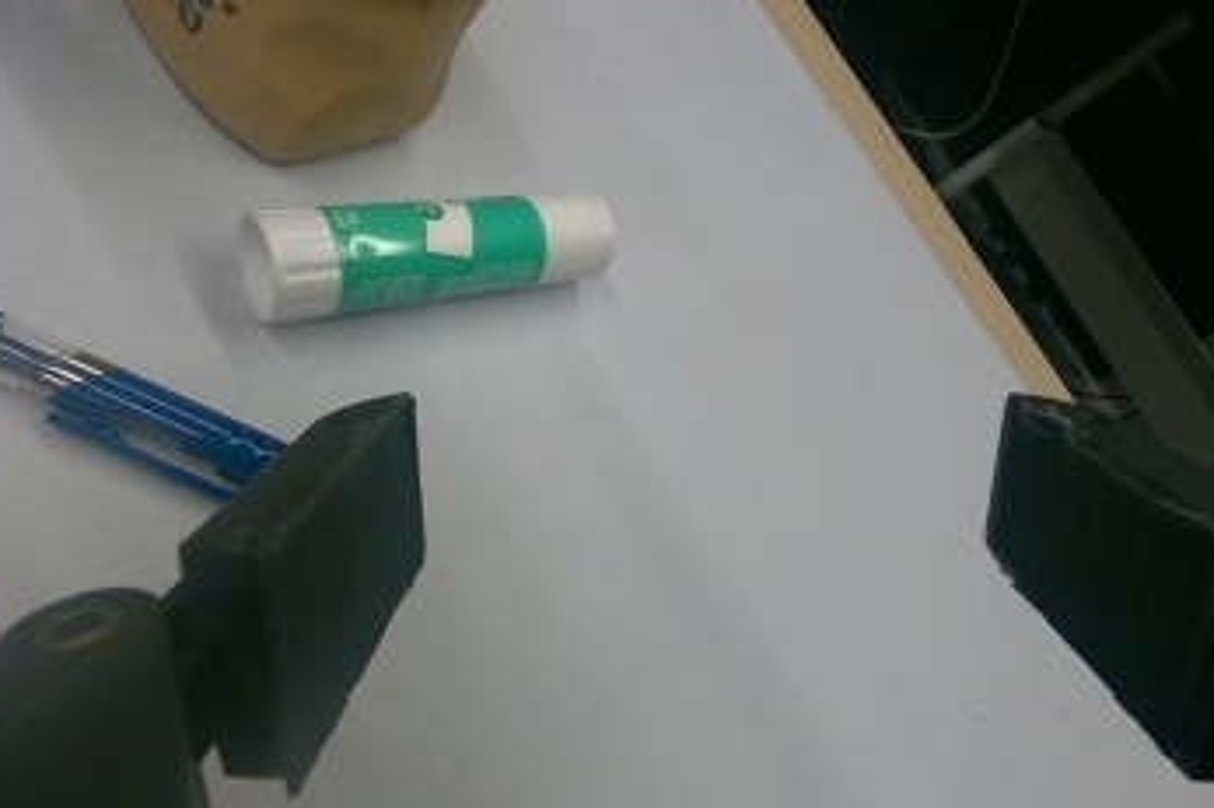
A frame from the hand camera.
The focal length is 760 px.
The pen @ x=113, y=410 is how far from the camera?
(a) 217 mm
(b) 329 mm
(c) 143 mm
(c)
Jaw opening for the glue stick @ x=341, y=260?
22 mm
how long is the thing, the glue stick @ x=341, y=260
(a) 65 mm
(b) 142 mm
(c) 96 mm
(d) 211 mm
(c)
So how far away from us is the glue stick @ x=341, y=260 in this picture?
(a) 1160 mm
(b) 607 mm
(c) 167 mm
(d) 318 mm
(c)
